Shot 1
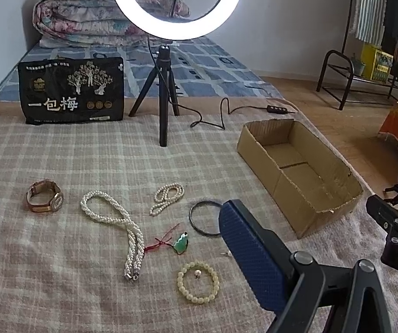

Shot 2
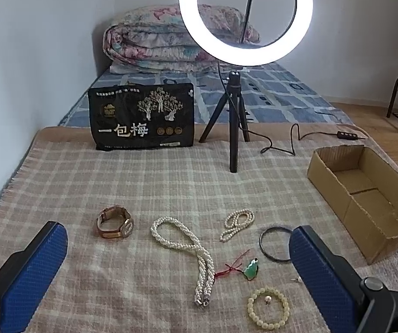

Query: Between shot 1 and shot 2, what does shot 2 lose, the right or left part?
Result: Right.
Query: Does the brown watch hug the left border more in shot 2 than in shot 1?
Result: No.
